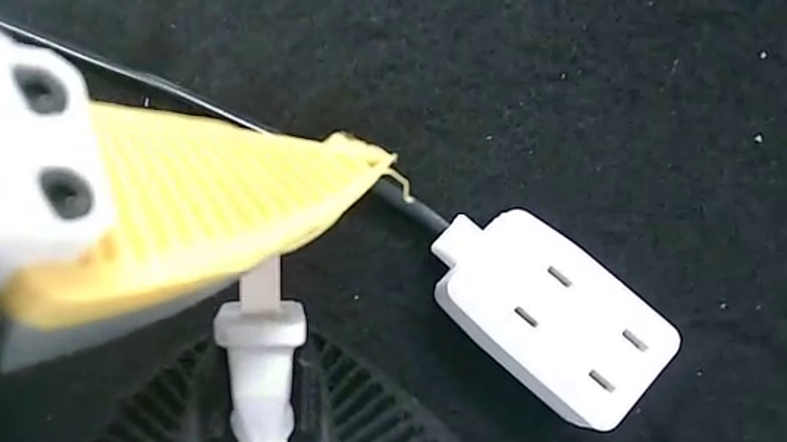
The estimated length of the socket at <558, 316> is 57 mm.
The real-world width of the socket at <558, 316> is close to 32 mm.
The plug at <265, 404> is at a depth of 118 mm.
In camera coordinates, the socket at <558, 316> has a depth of 152 mm.
